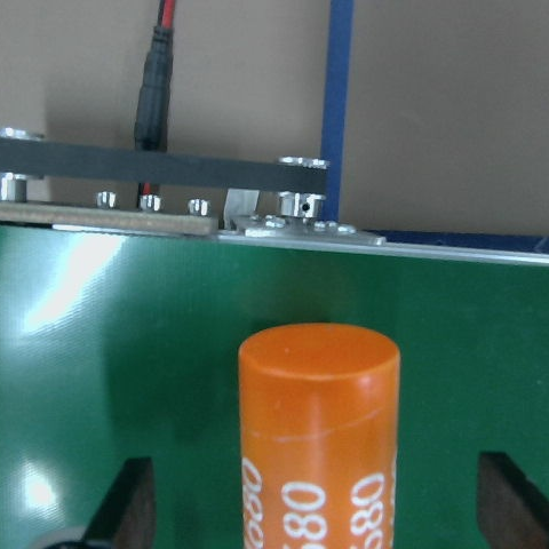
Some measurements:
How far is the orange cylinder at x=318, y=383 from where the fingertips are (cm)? My estimate: 4.4 cm.
